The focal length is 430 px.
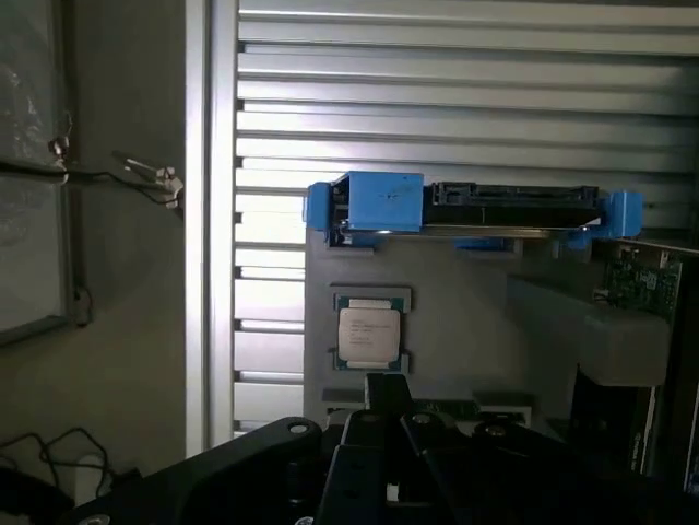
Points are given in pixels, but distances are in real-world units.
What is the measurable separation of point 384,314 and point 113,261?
3.503 ft

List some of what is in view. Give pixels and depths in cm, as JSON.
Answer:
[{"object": "hard drive", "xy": [469, 207], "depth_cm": 15.6}, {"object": "grey fixture", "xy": [469, 328], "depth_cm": 31.1}, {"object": "cpu", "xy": [370, 335], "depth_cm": 30.0}, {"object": "slatted table", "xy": [437, 98], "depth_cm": 30.4}]

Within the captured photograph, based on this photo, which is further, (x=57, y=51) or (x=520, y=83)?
(x=57, y=51)

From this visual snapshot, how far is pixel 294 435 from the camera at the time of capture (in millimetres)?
101

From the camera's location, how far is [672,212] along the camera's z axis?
308 millimetres

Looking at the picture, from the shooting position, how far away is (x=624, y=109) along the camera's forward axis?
11.86 inches

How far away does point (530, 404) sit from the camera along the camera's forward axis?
1.023 ft

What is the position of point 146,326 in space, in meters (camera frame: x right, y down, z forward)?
(-0.544, 0.159, 1.154)

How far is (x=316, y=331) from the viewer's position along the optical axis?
1.028ft

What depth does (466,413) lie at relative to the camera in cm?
29.9

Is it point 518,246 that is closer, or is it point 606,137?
point 518,246

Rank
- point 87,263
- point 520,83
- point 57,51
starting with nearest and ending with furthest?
point 520,83, point 57,51, point 87,263

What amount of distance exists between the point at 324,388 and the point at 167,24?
1.097 meters

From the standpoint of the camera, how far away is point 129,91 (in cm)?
107.0

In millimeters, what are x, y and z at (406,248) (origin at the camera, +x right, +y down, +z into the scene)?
(41, -13, 306)

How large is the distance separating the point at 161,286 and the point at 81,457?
564 millimetres

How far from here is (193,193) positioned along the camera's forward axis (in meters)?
0.312

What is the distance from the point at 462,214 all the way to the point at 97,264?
121.9cm
